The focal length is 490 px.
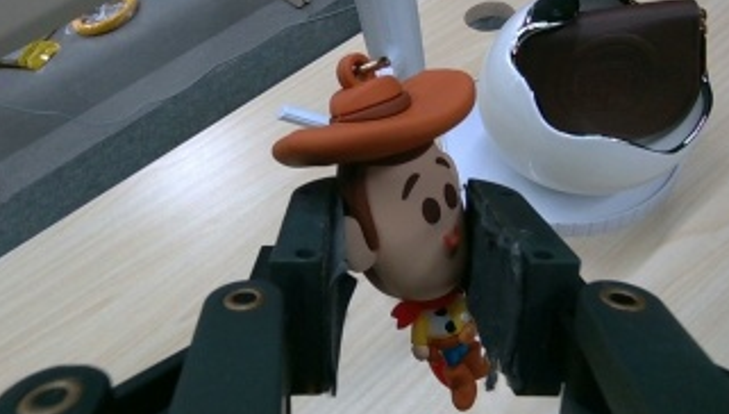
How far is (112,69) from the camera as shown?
199.8 cm

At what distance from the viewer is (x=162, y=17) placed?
2204mm

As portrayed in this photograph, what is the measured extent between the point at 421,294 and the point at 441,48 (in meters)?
0.41

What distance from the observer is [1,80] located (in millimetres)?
2113

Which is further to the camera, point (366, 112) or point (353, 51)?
point (353, 51)

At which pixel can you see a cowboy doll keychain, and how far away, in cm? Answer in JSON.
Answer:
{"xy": [416, 219], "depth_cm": 9.6}

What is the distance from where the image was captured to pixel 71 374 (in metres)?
0.06

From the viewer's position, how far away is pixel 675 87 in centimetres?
29.2

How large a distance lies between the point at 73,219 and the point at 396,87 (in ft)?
1.43

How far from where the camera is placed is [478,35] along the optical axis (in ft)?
1.54

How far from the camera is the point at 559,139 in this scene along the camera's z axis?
10.62 inches

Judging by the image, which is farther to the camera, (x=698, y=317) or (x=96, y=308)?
(x=96, y=308)

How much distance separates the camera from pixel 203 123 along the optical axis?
1.62 m

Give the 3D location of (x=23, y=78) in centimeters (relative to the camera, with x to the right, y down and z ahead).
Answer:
(-147.1, -55.5, 208.4)

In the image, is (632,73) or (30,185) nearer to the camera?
(632,73)

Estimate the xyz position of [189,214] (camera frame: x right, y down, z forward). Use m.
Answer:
(-0.146, 0.006, 0.412)

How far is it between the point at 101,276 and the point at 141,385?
1.226 ft

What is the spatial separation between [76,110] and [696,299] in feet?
6.88
